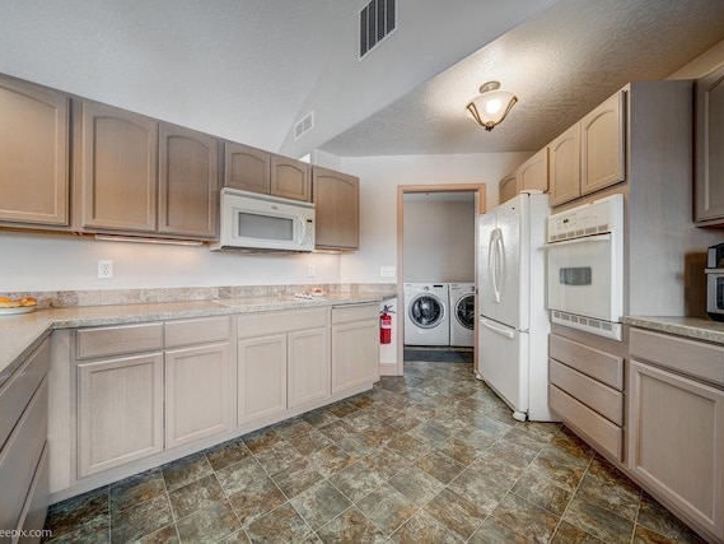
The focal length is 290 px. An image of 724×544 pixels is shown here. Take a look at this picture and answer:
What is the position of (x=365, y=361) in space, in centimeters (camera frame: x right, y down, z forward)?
(2, 80, 264)

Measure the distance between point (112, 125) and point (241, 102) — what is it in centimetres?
151

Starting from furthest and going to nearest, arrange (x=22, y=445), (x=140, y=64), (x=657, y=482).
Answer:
(x=140, y=64), (x=657, y=482), (x=22, y=445)

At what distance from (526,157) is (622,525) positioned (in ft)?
9.81

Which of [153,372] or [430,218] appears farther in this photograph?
[430,218]

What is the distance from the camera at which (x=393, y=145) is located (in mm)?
3014

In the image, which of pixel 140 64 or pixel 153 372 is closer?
pixel 153 372

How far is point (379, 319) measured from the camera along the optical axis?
2869 millimetres

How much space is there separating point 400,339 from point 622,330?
6.28 ft

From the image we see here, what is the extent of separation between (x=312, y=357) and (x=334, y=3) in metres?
2.92

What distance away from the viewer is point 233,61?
8.39 feet

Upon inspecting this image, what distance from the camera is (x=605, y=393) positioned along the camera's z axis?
172 cm

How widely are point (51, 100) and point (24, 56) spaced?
0.83 m

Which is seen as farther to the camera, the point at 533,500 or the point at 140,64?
the point at 140,64

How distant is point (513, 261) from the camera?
7.67 ft

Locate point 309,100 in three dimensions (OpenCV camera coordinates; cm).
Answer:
(-57, -184, 310)

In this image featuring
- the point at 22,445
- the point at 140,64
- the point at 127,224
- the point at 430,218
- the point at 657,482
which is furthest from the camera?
the point at 430,218

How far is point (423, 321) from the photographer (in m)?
4.40

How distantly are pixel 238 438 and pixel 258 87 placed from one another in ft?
10.2

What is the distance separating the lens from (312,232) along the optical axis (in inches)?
98.8

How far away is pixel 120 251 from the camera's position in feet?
6.33

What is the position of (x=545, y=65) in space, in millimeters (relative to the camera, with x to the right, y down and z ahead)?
(1136, -1286, 1866)

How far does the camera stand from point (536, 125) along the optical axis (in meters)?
2.62
